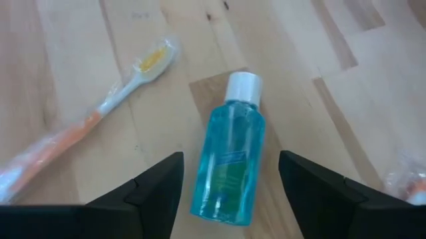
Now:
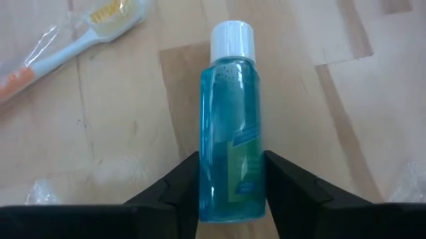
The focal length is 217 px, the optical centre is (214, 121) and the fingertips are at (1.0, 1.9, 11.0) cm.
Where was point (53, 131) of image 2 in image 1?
[118, 156]
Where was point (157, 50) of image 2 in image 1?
[187, 83]
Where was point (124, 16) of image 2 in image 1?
[161, 62]
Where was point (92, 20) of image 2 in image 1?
[139, 70]
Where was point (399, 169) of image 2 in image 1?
[392, 155]
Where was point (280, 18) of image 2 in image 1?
[279, 45]
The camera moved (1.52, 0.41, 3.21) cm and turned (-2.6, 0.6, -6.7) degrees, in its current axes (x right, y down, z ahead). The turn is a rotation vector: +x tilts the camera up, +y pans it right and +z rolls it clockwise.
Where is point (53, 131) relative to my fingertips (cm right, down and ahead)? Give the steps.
Match in image 1: (118, 156)
Lens distortion: small
Without the rotation = (118, 156) rotated by (2.6, -0.6, 6.7) degrees = (113, 135)
Disparity in x = 113 - 53 = 60 px
Pixels from centre = 113 - 214 = -101 px
Depth = (focal length × move right - pixels from centre × move ahead) / disparity = (217 × 1.52 - (-101) × 3.21) / 60 = (329.84 - (-324.21)) / 60 = 654.05 / 60 = 10.9 cm
Right of the camera = (x - centre x) × depth / focal length = (53 - 214) × 10.9 / 217 = -8.1 cm
Down from the camera = (y - centre y) × depth / focal length = (131 - 121) × 10.9 / 217 = 0.5 cm
From the fingertips = (right, down, depth) - fingertips = (-8.1, 0.5, 10.9) - (1.0, 1.9, 11.0) = (-9.1, -1.4, -0.1) cm
Would closing now pinch that exact spot? no
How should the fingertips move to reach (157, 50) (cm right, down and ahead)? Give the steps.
Match in image 1: (187, 83)
Lens distortion: small
Without the rotation = (187, 83) rotated by (2.6, -0.6, 6.7) degrees = (190, 70)
Disparity in x = 190 - 157 = 33 px
Pixels from centre = 190 - 214 = -24 px
Depth = (focal length × move right - pixels from centre × move ahead) / disparity = (217 × 1.52 - (-24) × 3.21) / 33 = (329.84 - (-77.04)) / 33 = 406.88 / 33 = 12.3 cm
Right of the camera = (x - centre x) × depth / focal length = (157 - 214) × 12.3 / 217 = -3.2 cm
Down from the camera = (y - centre y) × depth / focal length = (50 - 121) × 12.3 / 217 = -4.0 cm
From the fingertips = (right, down, depth) - fingertips = (-3.2, -4.0, 12.3) - (1.0, 1.9, 11.0) = (-4.2, -5.9, 1.3) cm
Would closing now pinch that exact spot? no
